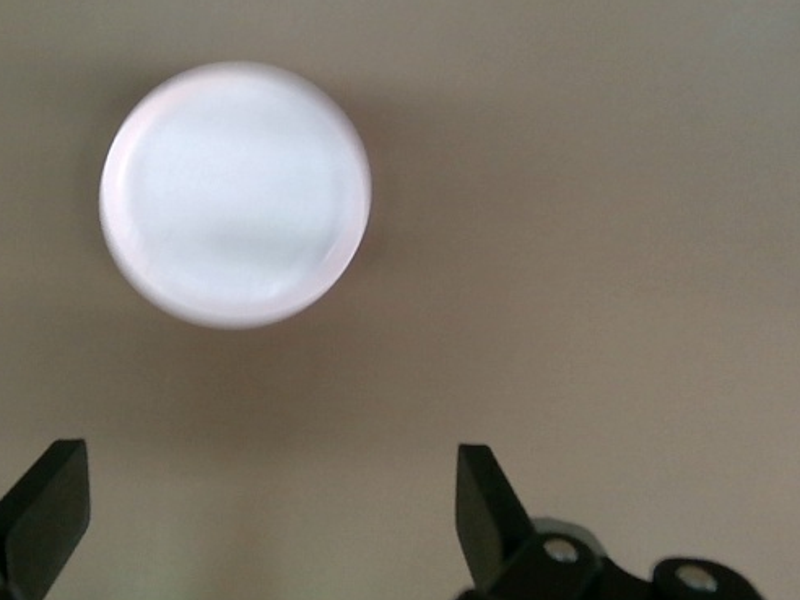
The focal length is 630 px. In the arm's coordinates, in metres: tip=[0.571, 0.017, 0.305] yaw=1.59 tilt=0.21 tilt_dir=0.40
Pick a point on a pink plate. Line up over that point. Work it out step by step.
Pink plate: pixel (234, 194)
Going straight down, the gripper lands at: (265, 184)
Gap right in the image ≈ -0.021 m
Gap up in the image ≈ -0.007 m
Image right, in the arm's axes = (cos(yaw), sin(yaw)) = (cos(1.59), sin(1.59)) = (-0.019, 1.000)
Image up, in the arm's axes = (-sin(yaw), cos(yaw)) = (-1.000, -0.019)
Move = gap right × image right + gap up × image up = -0.021 × (-0.019, 1.000) + (-0.007) × (-1.000, -0.019) = (0.007, -0.021) m
New position = tip + move = (0.571, 0.017) + (0.007, -0.021) = (0.578, -0.004) m
Distance to move = √(0.007² + (-0.021)²) = 0.022 m
Lined up before the move (within 0.02 m)? 0.022 ≥ 0.02, so no
